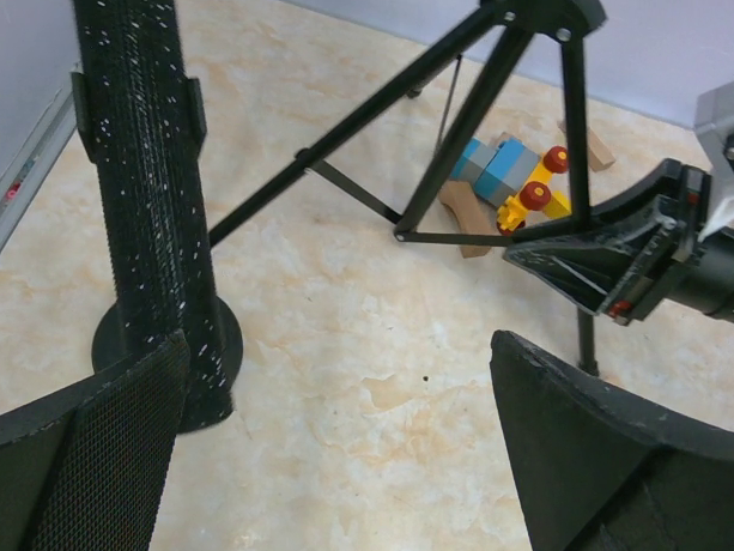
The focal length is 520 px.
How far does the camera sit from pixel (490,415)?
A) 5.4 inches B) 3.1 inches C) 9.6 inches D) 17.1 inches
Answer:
D
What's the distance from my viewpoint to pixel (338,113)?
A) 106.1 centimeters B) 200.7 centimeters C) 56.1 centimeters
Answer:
C
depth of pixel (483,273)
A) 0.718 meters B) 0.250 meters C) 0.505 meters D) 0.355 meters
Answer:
C
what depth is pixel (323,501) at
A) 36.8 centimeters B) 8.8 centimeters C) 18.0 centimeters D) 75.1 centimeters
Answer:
A
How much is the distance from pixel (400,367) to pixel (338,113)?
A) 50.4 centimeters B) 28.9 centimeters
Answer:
B
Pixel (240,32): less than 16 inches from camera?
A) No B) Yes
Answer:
A
